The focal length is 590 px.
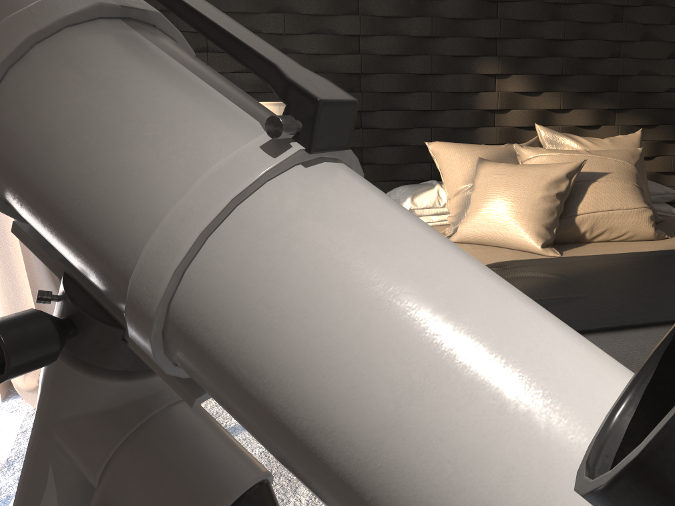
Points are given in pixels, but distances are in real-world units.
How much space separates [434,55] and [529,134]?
74cm

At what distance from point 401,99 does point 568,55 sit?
1.05m

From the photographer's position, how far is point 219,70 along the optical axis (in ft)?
10.3

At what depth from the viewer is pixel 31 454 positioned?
31 cm

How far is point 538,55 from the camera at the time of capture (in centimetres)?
329

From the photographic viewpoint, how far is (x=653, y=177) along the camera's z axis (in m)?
3.56

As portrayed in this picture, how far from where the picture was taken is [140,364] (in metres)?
0.27

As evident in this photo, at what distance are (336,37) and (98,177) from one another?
124 inches

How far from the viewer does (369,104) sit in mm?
3251

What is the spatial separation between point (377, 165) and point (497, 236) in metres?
1.11

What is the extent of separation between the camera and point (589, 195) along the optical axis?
2.46 metres

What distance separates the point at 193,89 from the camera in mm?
217

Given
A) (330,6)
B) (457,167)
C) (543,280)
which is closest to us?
(543,280)

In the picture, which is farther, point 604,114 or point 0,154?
point 604,114

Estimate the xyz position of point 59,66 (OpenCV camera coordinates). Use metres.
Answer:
(-0.10, -0.07, 0.22)

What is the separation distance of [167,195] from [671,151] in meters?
4.08

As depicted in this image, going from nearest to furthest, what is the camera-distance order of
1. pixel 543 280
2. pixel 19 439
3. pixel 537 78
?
pixel 543 280
pixel 19 439
pixel 537 78

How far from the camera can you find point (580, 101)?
341cm

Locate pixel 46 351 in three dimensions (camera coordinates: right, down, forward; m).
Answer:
(-0.11, 0.04, 0.24)

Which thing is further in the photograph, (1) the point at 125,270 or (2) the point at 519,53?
(2) the point at 519,53

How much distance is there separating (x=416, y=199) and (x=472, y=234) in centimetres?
54

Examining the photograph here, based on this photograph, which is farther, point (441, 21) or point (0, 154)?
point (441, 21)

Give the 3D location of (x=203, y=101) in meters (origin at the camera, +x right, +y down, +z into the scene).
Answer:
(-0.05, -0.05, 0.21)
